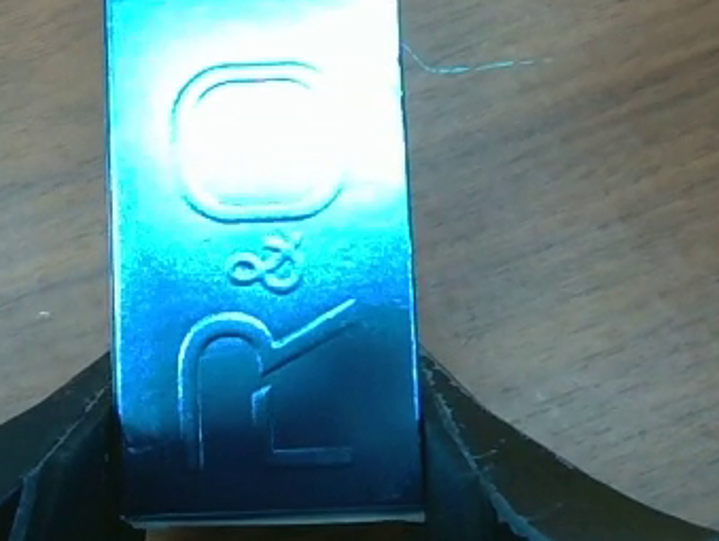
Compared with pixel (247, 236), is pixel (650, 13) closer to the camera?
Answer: nope
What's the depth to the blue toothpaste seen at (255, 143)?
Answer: I'd estimate 0.11 m.
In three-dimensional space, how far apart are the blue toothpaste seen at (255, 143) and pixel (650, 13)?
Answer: 0.09 m or so.
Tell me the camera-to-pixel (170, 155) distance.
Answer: Roughly 0.11 m.
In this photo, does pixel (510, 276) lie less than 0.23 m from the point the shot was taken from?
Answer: yep
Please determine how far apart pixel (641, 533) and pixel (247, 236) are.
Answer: ~0.06 m
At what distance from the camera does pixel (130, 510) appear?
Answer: That's 0.11 m.
